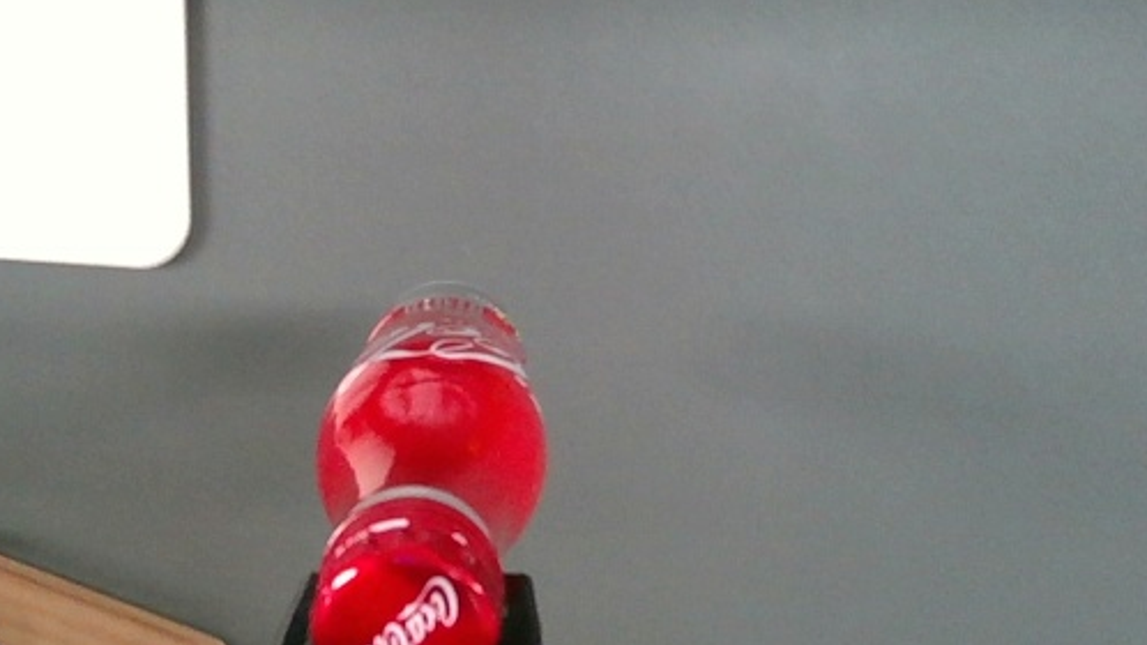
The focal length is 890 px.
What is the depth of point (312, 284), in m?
0.568
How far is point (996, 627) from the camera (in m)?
0.595
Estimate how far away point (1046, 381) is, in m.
0.552
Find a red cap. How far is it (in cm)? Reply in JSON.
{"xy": [408, 604], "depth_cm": 12.2}
